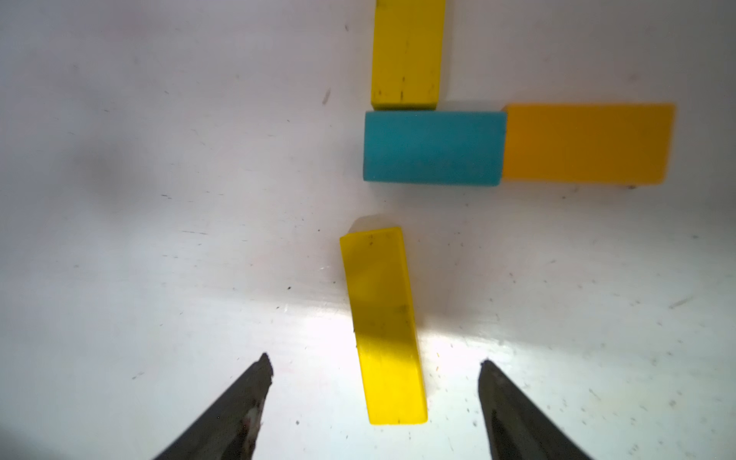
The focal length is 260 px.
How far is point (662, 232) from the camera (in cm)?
11.2
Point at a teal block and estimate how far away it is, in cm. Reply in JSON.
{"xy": [432, 147], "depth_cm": 11.3}
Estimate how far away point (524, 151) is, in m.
0.108
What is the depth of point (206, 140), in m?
0.141
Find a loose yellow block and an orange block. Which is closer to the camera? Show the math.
Loose yellow block: pixel (381, 327), depth ≈ 12.5 cm
Orange block: pixel (584, 143), depth ≈ 10.4 cm
Comparison: 10.4 < 12.5
Closer: orange block
